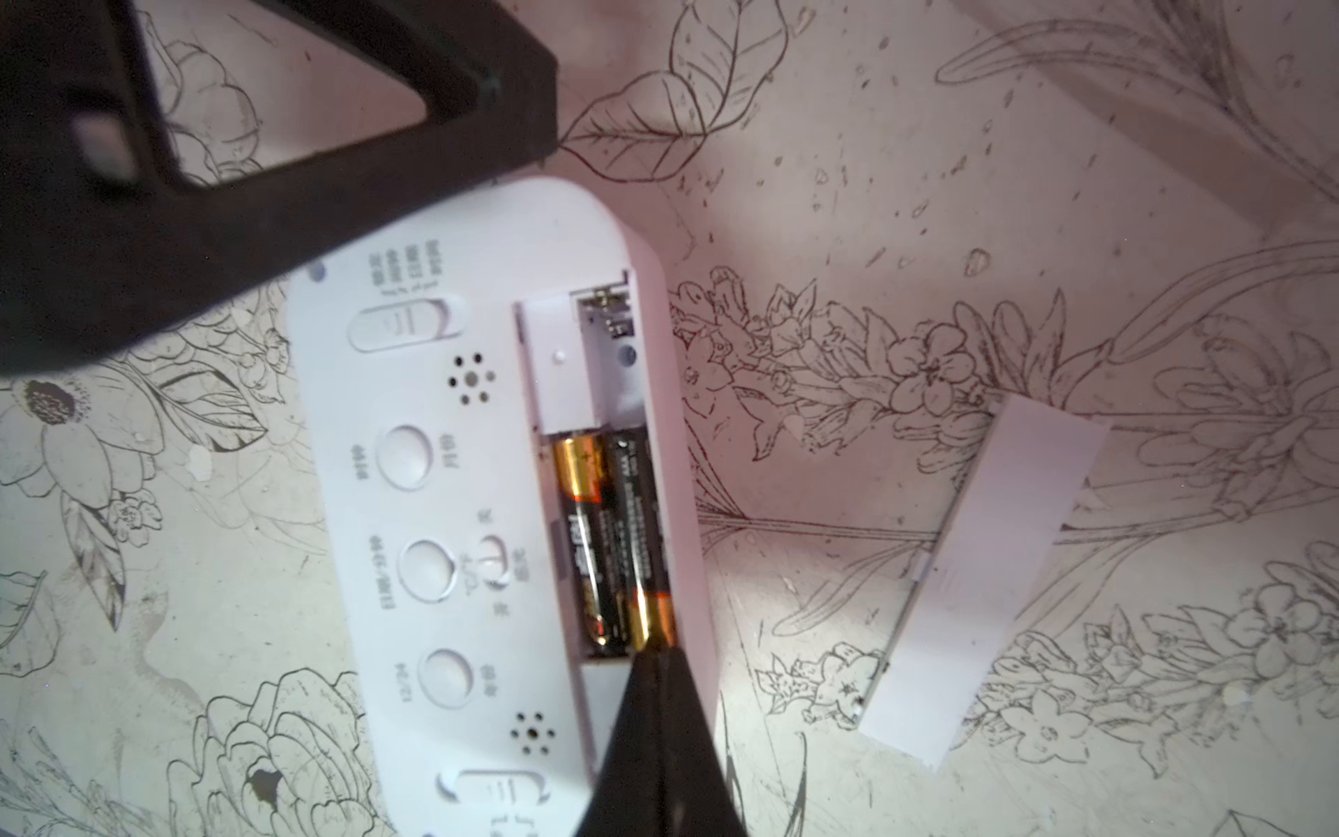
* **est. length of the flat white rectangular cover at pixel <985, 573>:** 9.5 centimetres
